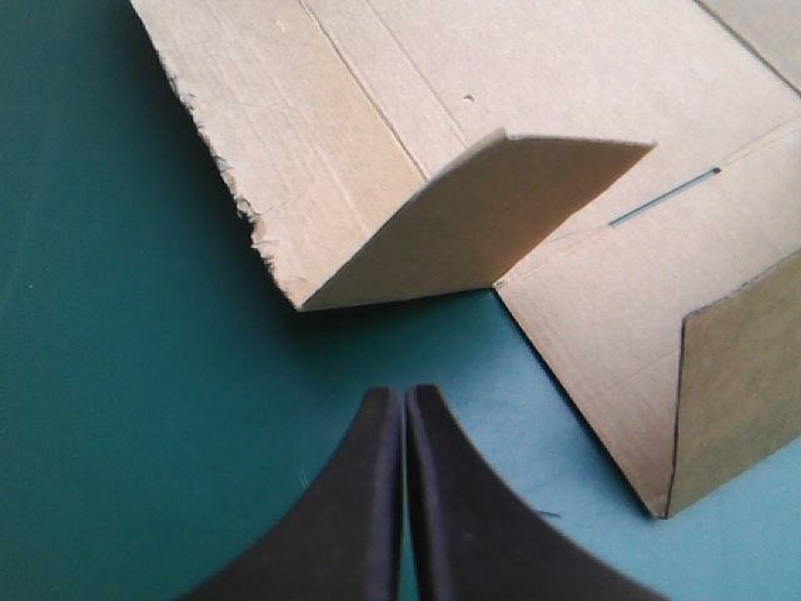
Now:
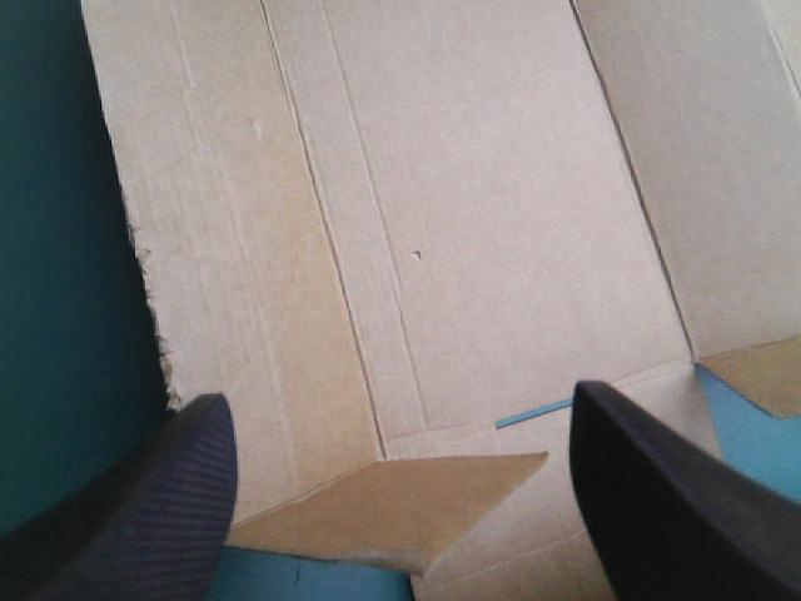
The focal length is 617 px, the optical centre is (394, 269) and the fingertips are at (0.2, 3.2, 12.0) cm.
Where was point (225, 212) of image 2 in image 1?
[262, 73]
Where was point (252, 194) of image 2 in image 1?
[286, 65]
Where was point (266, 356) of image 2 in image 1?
[332, 178]
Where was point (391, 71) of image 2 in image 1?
out of view
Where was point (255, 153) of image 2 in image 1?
[283, 39]
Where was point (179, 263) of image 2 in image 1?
[224, 105]
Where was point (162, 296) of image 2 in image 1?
[212, 126]
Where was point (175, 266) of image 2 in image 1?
[221, 106]
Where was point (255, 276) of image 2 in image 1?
[304, 119]
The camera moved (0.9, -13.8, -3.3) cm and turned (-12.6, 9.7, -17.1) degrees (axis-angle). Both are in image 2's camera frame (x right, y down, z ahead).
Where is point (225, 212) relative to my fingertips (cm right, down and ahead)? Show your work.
In image 1: (262, 73)
Lens distortion: small
Corrected for the turn = (262, 73) rotated by (12.6, -9.7, 17.1) degrees = (225, -157)
Shift in y = -157 − 212 = -369 px
Pixels from centre = -157 − 269 = -426 px
Depth = (focal length × move down − pixels from centre × move ahead) ÷ shift = (617 × (-13.8) − (-426) × (-3.3)) ÷ (-369) = (-8514.6 − 1405.8) ÷ (-369) = -9920.4 ÷ (-369) = 26.9 cm
Right of the camera = (x − centre x) × depth ÷ focal length = (225 − 394) × 26.9 ÷ 617 = -7.4 cm
Down from the camera = (y − centre y) × depth ÷ focal length = (212 − 269) × 26.9 ÷ 617 = -2.5 cm
Offset = (right, down, depth) − fingertips = (-7.4, -2.5, 26.9) − (0.2, 3.2, 12.0) = (-7.6, -5.7, 14.9) cm
Between the fingers? no
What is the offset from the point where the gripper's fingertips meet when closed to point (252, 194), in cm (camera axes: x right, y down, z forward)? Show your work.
In image 1: (286, 65)
Lens distortion: small
Corrected for the turn = (286, 65) rotated by (12.6, -9.7, 17.1) degrees = (255, -155)
Shift in y = -155 − 194 = -349 px
Pixels from centre = -155 − 269 = -424 px
Depth = (focal length × move down − pixels from centre × move ahead) ÷ shift = (617 × (-13.8) − (-424) × (-3.3)) ÷ (-349) = (-8514.6 − 1399.2) ÷ (-349) = -9913.8 ÷ (-349) = 28.4 cm
Right of the camera = (x − centre x) × depth ÷ focal length = (252 − 394) × 28.4 ÷ 617 = -6.5 cm
Down from the camera = (y − centre y) × depth ÷ focal length = (194 − 269) × 28.4 ÷ 617 = -3.5 cm
Offset = (right, down, depth) − fingertips = (-6.5, -3.5, 28.4) − (0.2, 3.2, 12.0) = (-6.7, -6.7, 16.4) cm
Between the fingers? no
